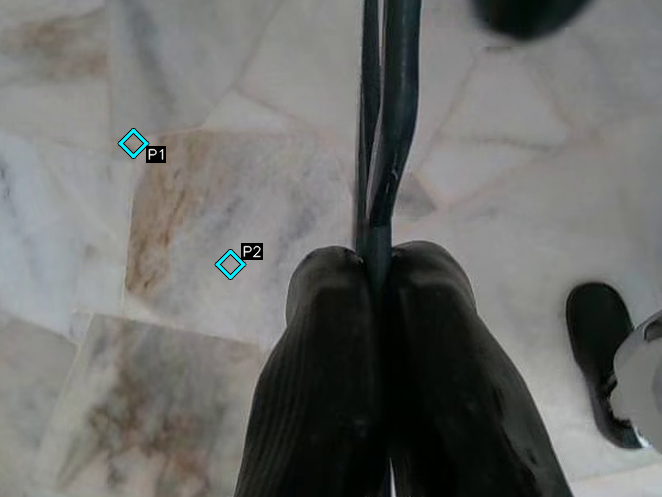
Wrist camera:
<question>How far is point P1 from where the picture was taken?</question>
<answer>807 millimeters</answer>
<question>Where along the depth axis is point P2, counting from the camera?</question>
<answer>741 millimeters</answer>
